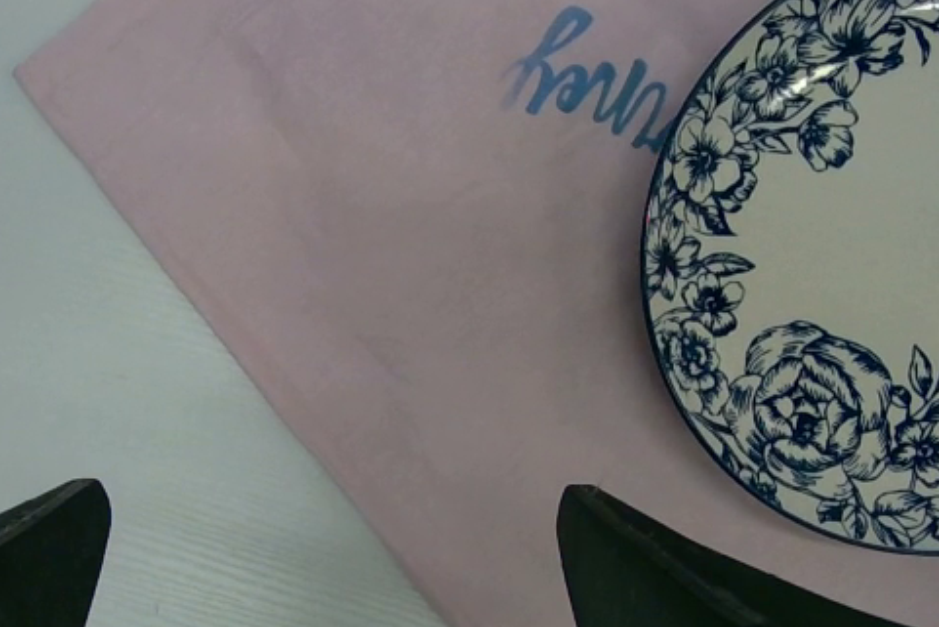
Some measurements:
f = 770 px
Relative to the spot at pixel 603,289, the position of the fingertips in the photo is lower.
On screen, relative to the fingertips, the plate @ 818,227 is higher.
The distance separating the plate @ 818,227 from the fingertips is 257 mm.
